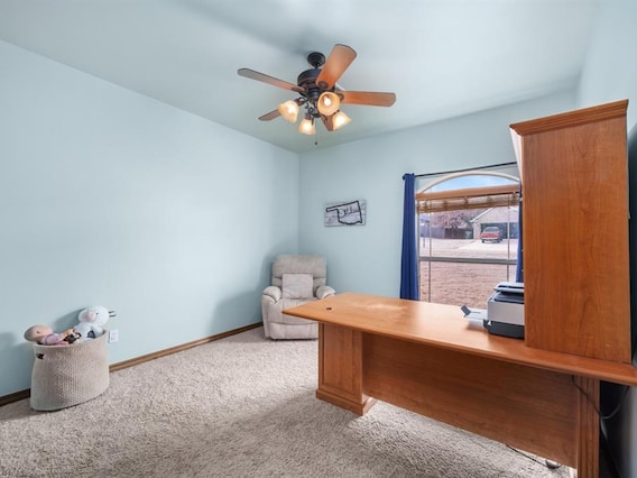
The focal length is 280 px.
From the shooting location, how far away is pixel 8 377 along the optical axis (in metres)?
2.14

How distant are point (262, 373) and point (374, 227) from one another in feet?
7.43

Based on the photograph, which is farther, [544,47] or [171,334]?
[171,334]

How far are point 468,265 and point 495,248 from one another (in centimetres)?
34

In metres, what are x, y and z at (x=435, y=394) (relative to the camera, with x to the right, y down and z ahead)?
(0.70, 0.93, 1.65)

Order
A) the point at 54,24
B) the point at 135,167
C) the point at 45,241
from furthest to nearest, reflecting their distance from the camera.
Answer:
1. the point at 135,167
2. the point at 45,241
3. the point at 54,24

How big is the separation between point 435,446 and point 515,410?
1.71 feet

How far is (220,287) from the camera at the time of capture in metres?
3.54

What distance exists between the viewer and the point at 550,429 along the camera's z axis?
4.35ft

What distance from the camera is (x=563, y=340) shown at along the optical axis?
1187 mm

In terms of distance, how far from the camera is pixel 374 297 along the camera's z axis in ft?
7.33

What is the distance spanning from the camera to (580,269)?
1.15 metres

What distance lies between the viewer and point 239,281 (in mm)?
3769

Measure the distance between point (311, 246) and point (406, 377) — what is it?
2910mm

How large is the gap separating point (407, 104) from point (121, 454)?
3.60 m

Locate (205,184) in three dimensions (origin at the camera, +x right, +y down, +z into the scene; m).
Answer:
(-1.34, -0.65, 3.37)

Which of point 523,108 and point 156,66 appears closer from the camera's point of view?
point 156,66

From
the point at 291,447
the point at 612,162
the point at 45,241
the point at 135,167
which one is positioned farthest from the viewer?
the point at 135,167

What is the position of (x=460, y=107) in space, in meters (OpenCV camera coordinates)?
(1.53, -1.42, 2.97)

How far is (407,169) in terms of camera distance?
11.7 ft

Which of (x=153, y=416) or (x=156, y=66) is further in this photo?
(x=156, y=66)

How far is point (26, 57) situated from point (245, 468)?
3266 mm

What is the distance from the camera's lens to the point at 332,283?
424cm
